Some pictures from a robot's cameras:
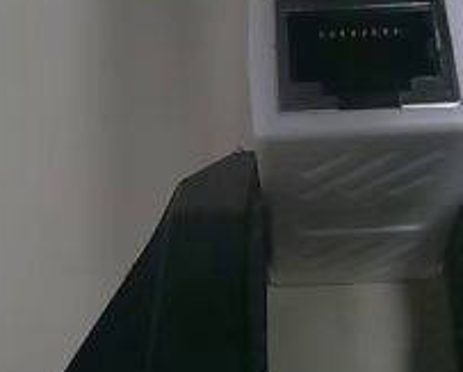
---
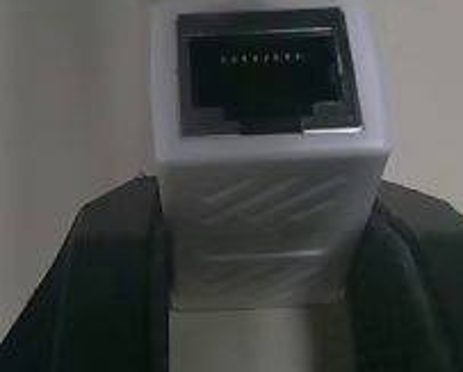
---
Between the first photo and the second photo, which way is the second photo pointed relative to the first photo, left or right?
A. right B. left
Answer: A
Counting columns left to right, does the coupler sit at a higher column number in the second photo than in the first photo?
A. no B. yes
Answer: A
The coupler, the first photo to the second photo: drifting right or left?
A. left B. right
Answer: A
